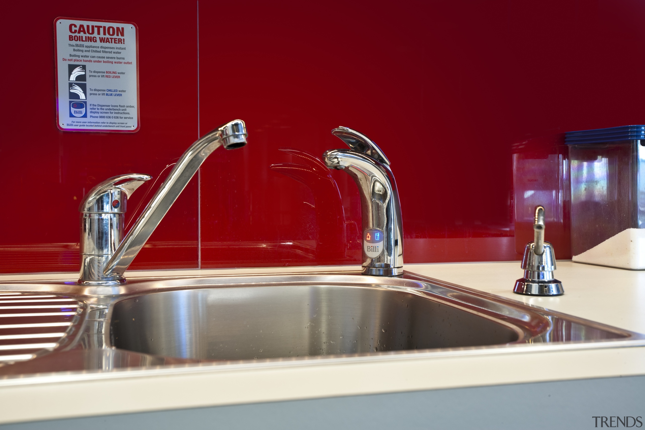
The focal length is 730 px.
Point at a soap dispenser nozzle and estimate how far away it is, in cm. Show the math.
Pixel: (538, 264)
Opposite edges: (538, 206), (538, 295)
Size in pixels = 295 - 206 = 89 px
True size ≈ 10.2 cm
Depth = focal length · true size / size in pixels = 730 · 10.2 / 89 = 83.7 cm
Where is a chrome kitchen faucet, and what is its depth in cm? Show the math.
Pixel: (114, 205)
Opposite edges: (78, 280), (239, 119)
Size in pixels = √((239 - 78)² + (280 - 119)²) = 228 px
True size ≈ 27.7 cm
Depth = focal length · true size / size in pixels = 730 · 27.7 / 228 = 88.7 cm
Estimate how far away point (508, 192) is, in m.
1.137
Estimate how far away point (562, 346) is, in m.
0.636
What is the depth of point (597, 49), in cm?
116.9
